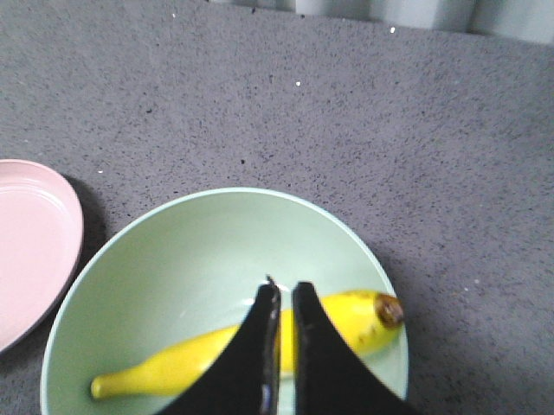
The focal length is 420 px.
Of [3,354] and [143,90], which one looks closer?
[3,354]

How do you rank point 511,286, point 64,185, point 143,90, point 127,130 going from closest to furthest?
point 511,286
point 64,185
point 127,130
point 143,90

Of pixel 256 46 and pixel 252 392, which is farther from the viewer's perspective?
pixel 256 46

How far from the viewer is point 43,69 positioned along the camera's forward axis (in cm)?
51.6

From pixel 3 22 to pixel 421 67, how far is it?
548mm

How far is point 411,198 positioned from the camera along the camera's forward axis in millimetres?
377

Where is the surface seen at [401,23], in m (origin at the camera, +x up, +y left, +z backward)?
(0.211, -0.145, -0.514)

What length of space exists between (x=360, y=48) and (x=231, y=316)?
0.335 m

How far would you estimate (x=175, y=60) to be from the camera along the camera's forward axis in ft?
1.652

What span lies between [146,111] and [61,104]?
10.3 cm

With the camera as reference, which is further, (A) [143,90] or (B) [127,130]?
(A) [143,90]

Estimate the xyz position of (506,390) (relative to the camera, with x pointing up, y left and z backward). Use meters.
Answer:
(-0.130, -0.153, -0.289)

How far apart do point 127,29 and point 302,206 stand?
1.337ft

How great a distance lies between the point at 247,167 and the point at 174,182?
0.071 m

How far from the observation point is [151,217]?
276 mm

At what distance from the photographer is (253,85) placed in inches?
18.55

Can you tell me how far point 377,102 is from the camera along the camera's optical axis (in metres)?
0.441

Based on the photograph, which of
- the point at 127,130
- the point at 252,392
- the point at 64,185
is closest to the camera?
the point at 252,392

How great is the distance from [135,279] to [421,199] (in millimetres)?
246

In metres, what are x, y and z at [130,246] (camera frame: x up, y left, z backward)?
(-0.032, 0.098, -0.277)

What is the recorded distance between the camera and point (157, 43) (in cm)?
52.3

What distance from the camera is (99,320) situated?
0.267 m

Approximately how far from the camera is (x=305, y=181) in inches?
15.59
